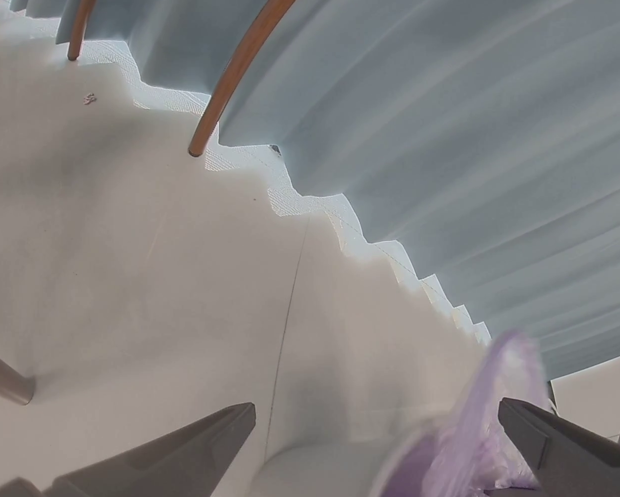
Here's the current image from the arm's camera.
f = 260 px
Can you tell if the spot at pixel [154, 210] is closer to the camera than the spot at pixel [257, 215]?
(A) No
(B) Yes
(B)
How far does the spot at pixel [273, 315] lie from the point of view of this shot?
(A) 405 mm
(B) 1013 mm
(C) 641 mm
(A)
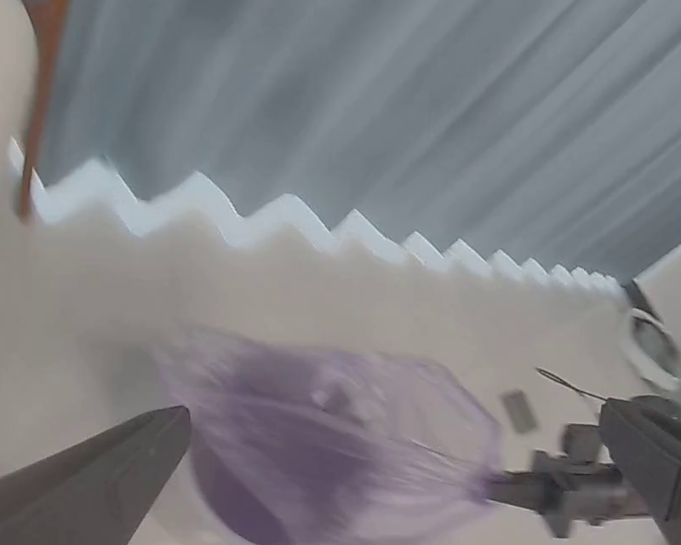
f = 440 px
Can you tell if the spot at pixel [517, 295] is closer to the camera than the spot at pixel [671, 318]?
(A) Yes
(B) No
(A)
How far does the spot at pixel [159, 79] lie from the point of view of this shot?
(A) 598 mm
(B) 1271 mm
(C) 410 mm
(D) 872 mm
(A)
